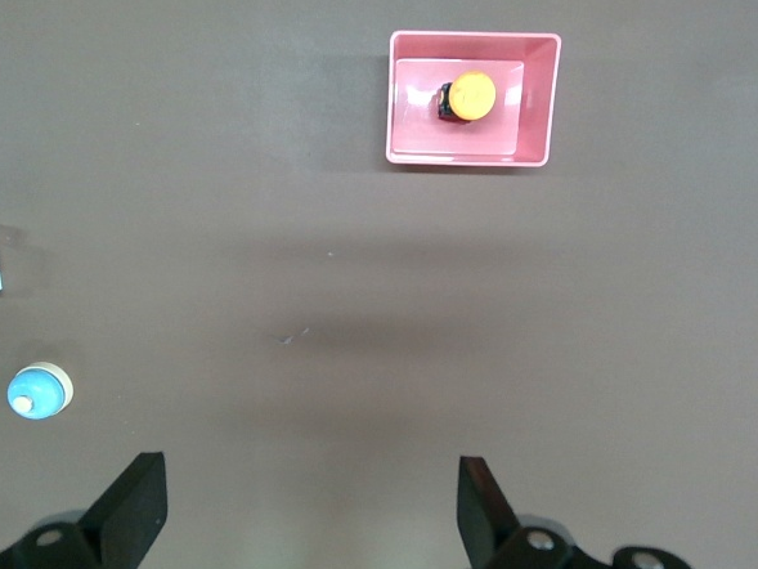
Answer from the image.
the yellow button forward separation from the jaw tips along the gripper's axis (cm) = 26.9
alignment offset from the gripper's centerline to the pink box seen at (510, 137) (cm) = right by 17.7, up by 17.2
the yellow button side relative to gripper (left/right) = right
Fingers up or down in cam image for the yellow button = up
the pink box depth along approach from fingertips (cm) = 35.9
